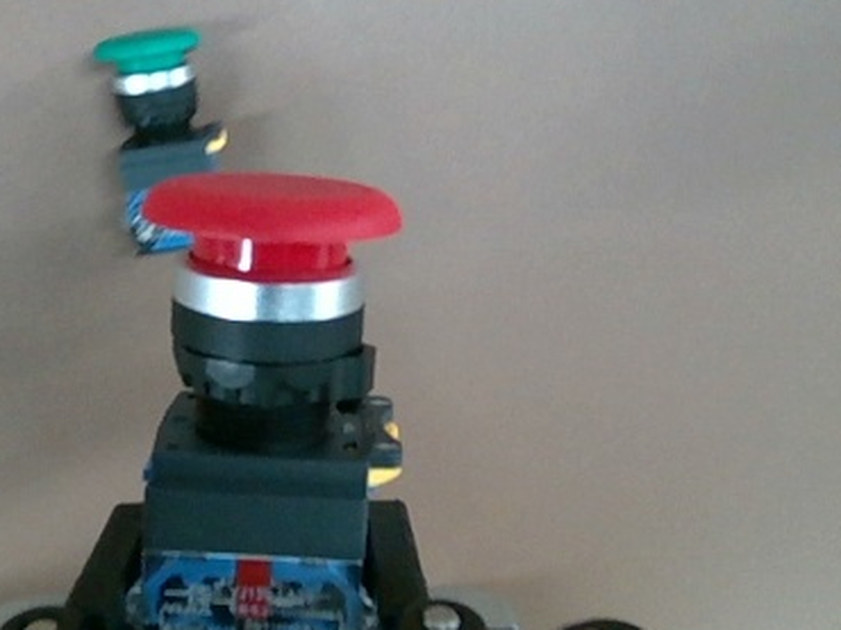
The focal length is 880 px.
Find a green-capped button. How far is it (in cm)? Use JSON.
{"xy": [153, 51], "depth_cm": 30.1}
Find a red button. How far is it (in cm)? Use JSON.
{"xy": [269, 228], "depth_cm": 12.5}
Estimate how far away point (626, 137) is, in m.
0.35
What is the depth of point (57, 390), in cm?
36.4
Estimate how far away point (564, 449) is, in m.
0.39
